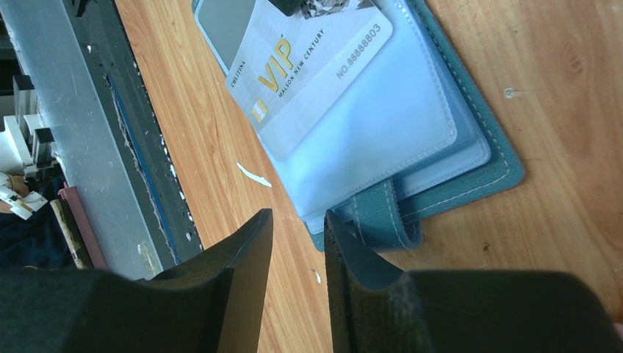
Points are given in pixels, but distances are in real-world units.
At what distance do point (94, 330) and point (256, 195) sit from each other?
16.4cm

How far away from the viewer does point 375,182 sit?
0.381 feet

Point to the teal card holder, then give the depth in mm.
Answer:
(471,166), 94 mm

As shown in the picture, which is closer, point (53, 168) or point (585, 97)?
point (585, 97)

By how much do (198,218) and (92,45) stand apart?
0.730 ft

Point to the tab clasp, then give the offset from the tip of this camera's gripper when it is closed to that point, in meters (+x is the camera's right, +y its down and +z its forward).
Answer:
(378, 220), offset (0.032, -0.003, -0.033)

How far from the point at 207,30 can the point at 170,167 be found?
149mm

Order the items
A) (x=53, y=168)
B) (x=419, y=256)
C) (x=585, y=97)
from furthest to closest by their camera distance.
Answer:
(x=53, y=168) → (x=419, y=256) → (x=585, y=97)

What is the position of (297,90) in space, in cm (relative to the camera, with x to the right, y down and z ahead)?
(-0.5, -3.7, 13.8)

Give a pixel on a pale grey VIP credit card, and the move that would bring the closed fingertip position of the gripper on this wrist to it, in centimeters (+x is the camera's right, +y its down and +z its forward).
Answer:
[308,66], offset (0.6, -6.4, -1.9)

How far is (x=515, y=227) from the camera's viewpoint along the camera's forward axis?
0.10 metres

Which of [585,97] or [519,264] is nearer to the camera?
[585,97]

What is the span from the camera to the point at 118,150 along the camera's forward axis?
13.99 inches

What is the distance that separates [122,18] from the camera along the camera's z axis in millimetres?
264

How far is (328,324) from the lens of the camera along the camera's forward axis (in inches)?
7.21

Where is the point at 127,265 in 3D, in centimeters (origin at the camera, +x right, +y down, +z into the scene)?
(-28.1, 14.1, 48.7)

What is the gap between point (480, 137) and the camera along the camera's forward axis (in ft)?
0.30

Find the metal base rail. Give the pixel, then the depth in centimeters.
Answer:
(65, 140), 54.8 centimeters

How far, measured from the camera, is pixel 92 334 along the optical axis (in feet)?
0.11

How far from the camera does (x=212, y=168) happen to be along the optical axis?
0.742 feet

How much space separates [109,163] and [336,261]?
40.3 centimetres
